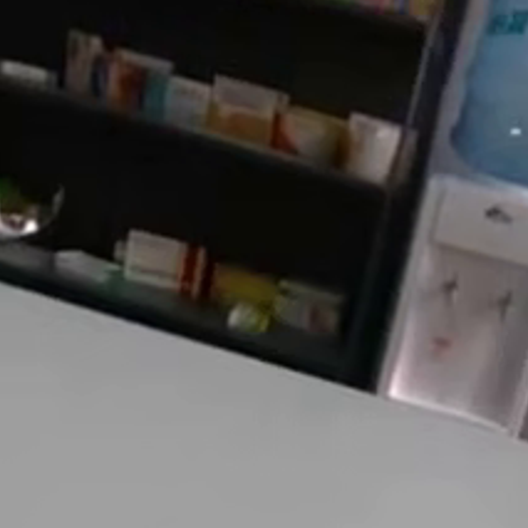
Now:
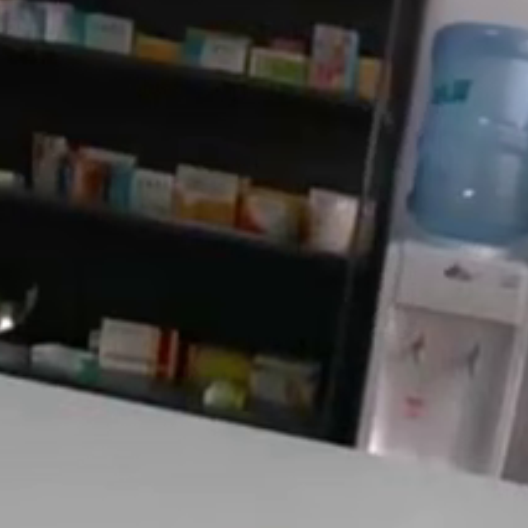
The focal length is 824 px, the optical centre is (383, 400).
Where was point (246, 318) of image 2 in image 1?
[275, 241]
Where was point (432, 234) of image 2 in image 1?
[475, 171]
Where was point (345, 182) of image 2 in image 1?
[389, 108]
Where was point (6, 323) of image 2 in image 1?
[31, 226]
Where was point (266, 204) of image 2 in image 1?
[304, 124]
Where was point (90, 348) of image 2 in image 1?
[115, 259]
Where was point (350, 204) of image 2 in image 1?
[392, 132]
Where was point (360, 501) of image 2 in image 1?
[399, 460]
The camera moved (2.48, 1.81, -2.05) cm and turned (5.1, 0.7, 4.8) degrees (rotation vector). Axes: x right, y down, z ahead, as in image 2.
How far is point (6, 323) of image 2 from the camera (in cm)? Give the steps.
Same point in image 1: (31, 226)
Lens distortion: small
Corrected for the turn = (31, 226) rotated by (-5.1, -0.7, -4.8) degrees = (14, 331)
Shift in x = 14 − 6 = 8 px, too small to triangulate
Depth ≈ 192.2 cm
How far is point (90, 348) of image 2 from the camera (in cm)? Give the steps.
Same point in image 1: (115, 259)
Lens distortion: small
Corrected for the turn = (115, 259) rotated by (-5.1, -0.7, -4.8) degrees = (99, 356)
Shift in x = 99 − 90 = 9 px, too small to triangulate
Depth ≈ 200.4 cm
